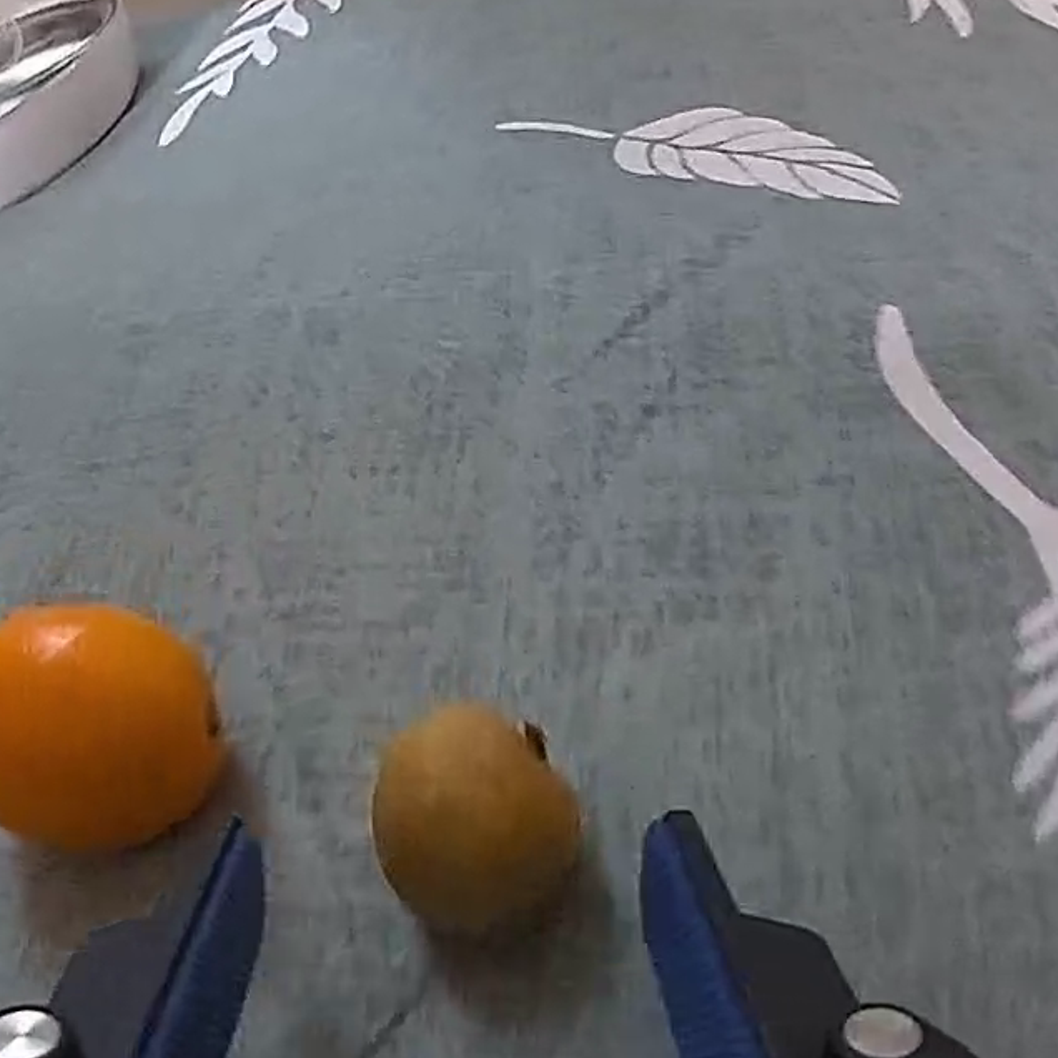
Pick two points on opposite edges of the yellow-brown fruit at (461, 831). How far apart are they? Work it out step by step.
Actual span ≈ 2.5 cm
Edges: (384, 879), (560, 771)
Span in pixels = √((560 - 384)² + (879 - 771)²) = 206 px
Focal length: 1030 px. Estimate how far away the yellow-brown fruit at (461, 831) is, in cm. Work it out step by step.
Distance = focal length × actual span / span in pixels = 1030 × 2.5 / 206 = 12.5 cm
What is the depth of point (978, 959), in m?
0.108
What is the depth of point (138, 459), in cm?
20.7
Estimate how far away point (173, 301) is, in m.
0.244
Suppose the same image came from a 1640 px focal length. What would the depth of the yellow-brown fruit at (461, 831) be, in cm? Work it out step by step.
Distance = focal length × actual span / span in pixels = 1640 × 2.5 / 206 = 19.9 cm
